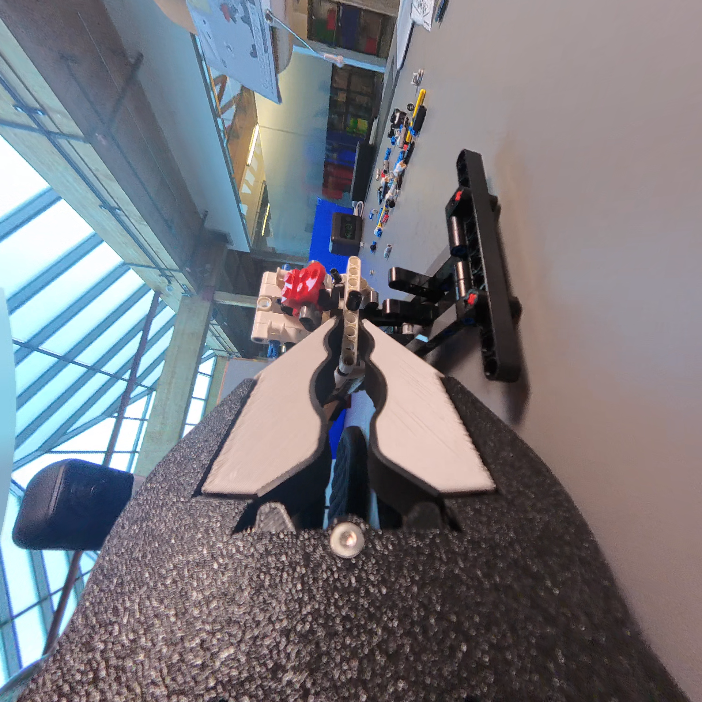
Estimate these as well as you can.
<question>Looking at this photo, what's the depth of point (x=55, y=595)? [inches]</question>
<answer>About 181.4 in.</answer>
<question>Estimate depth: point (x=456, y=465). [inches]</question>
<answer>About 2.7 in.</answer>
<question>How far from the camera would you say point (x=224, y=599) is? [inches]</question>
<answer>About 1.8 in.</answer>
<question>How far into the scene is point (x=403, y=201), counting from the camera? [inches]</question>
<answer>About 11.1 in.</answer>
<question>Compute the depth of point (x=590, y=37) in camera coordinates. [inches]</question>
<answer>About 3.3 in.</answer>
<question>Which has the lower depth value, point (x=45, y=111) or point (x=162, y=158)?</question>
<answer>Point (x=45, y=111).</answer>
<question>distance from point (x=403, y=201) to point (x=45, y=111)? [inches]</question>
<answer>About 163.3 in.</answer>
